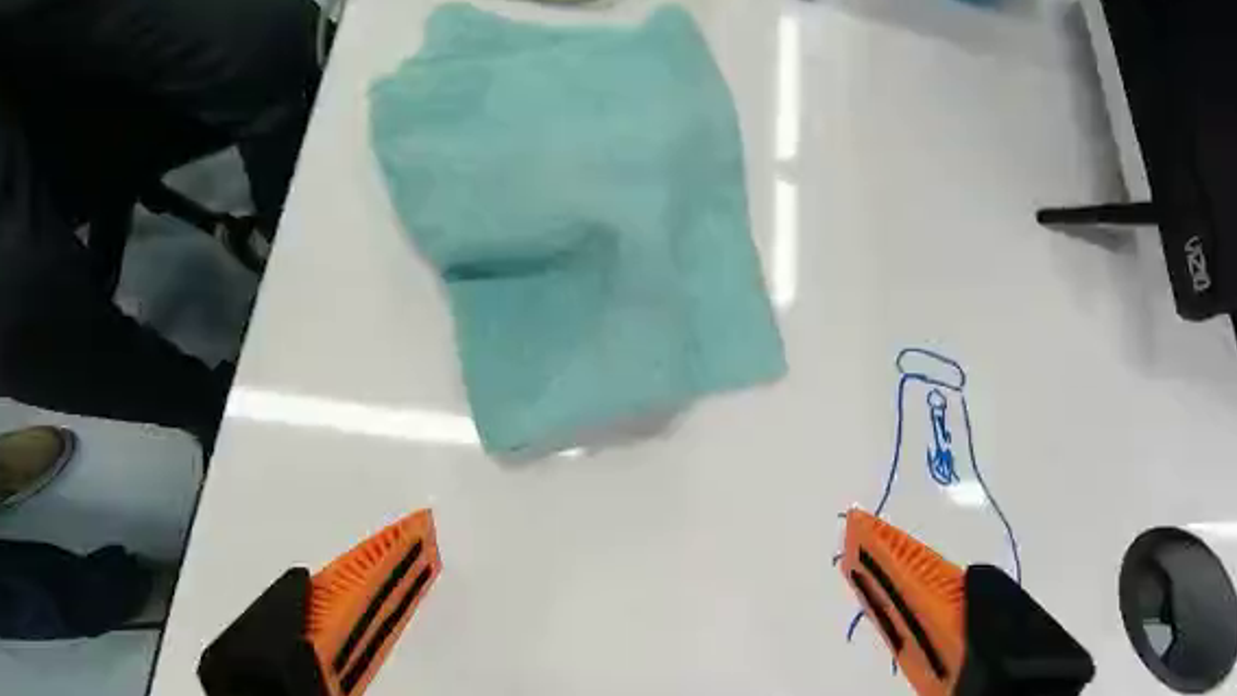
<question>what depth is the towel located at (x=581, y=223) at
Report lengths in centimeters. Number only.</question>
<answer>24.1</answer>
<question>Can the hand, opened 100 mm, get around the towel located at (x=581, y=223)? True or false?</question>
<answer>False</answer>
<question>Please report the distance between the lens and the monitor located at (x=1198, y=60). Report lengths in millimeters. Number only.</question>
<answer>289</answer>
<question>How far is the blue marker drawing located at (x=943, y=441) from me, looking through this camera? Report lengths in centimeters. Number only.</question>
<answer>28.9</answer>
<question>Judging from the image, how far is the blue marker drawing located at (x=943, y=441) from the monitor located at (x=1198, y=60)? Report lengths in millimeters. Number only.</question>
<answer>271</answer>
